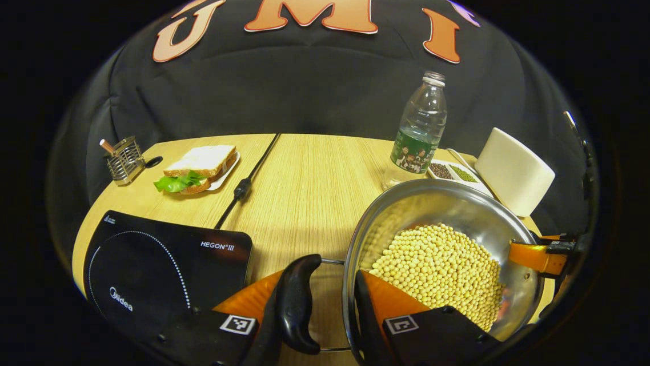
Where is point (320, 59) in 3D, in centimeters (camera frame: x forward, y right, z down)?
(34.2, -0.7, -34.2)

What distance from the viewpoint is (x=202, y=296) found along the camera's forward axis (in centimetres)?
9.1

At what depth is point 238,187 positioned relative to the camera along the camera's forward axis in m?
0.245

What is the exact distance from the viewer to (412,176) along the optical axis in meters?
0.269

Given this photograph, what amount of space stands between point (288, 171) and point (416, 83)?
0.436 m

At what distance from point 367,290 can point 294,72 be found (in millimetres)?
483

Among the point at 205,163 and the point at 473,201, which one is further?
the point at 205,163

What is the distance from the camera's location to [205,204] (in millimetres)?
238

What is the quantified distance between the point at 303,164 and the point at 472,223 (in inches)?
12.81

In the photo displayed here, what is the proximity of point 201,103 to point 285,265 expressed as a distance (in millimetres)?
525

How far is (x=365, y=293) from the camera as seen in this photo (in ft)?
0.310

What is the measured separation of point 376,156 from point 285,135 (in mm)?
247

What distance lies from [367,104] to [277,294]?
49.2cm

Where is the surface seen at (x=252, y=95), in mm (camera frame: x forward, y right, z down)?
(397, -187, -263)

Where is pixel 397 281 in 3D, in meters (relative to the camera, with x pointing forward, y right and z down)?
(0.153, 0.078, 0.116)

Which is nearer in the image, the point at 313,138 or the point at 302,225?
the point at 302,225

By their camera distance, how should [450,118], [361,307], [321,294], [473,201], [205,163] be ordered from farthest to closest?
1. [450,118]
2. [205,163]
3. [473,201]
4. [321,294]
5. [361,307]

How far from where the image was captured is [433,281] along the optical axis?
0.487ft

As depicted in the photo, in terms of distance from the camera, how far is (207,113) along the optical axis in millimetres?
411

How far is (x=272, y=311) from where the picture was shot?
7.2cm

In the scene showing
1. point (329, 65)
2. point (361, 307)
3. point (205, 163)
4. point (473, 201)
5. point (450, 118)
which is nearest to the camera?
point (361, 307)

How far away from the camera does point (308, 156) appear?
385mm

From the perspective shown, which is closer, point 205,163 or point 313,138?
point 205,163
